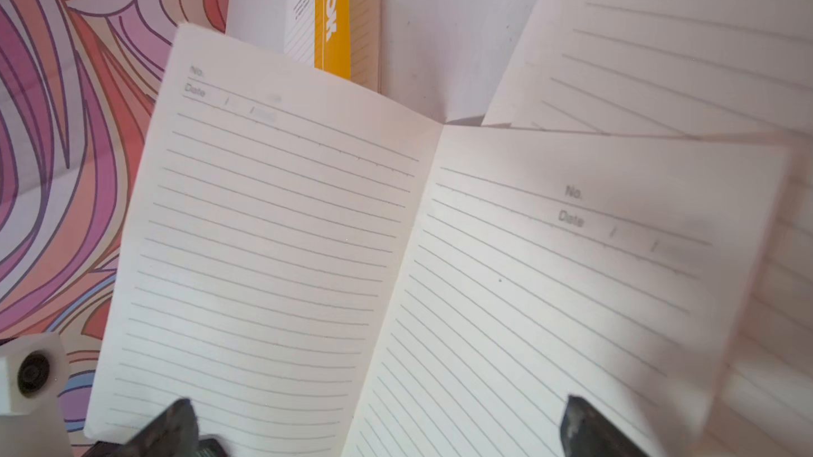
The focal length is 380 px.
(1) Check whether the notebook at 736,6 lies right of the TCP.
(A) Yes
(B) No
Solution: (A) Yes
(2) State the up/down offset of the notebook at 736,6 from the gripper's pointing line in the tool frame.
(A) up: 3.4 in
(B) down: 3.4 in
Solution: (A) up: 3.4 in
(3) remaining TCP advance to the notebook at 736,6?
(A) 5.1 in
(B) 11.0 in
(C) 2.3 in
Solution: (C) 2.3 in
